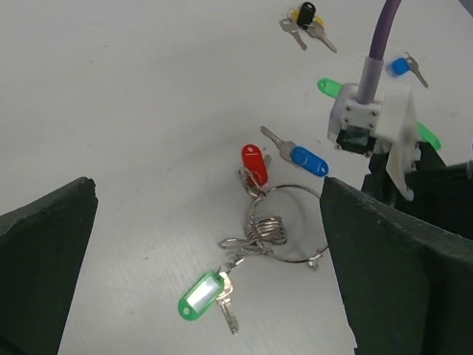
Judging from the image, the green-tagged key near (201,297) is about five centimetres long.
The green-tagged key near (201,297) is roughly two centimetres across.
